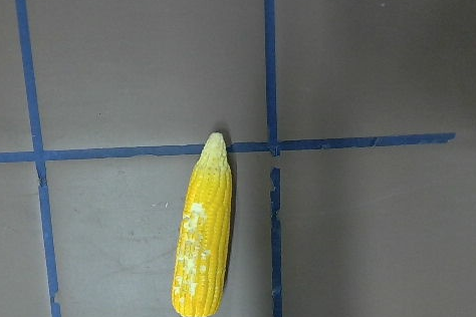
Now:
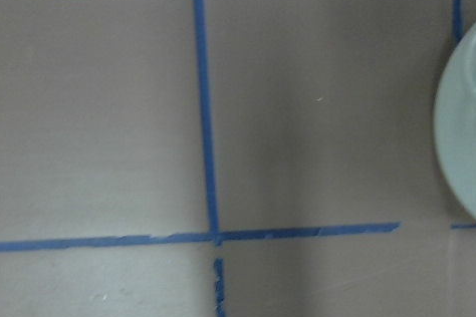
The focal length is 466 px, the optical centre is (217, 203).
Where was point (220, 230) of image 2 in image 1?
[279, 140]
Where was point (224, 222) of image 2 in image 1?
[283, 132]
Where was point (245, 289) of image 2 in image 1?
[301, 199]
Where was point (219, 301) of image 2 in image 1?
[275, 210]
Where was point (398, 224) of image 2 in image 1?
[452, 135]
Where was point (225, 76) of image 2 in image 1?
out of view
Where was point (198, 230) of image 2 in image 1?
[258, 140]
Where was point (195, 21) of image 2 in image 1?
out of view
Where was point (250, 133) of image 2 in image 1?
[310, 44]
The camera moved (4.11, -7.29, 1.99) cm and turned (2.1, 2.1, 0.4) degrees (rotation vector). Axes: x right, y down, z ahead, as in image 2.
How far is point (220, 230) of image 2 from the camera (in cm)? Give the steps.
In image 1: (279, 140)
Lens distortion: small
Corrected for the turn = (279, 140) rotated by (-2.1, -2.1, -0.4) degrees = (261, 157)
Disparity in y = 157 - 230 = -73 px
Pixels from centre = 157 - 203 = -46 px
Depth = (focal length × move down - pixels from centre × move ahead) / disparity = (466 × (-7.29) - (-46) × 1.99) / (-73) = (-3397.14 - (-91.54)) / (-73) = -3305.6 / (-73) = 45.3 cm
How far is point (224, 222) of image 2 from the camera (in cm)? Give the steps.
In image 1: (283, 132)
Lens distortion: small
Corrected for the turn = (283, 132) rotated by (-2.1, -2.1, -0.4) degrees = (265, 149)
Disparity in y = 149 - 222 = -73 px
Pixels from centre = 149 - 203 = -54 px
Depth = (focal length × move down - pixels from centre × move ahead) / disparity = (466 × (-7.29) - (-54) × 1.99) / (-73) = (-3397.14 - (-107.46)) / (-73) = -3289.68 / (-73) = 45.1 cm
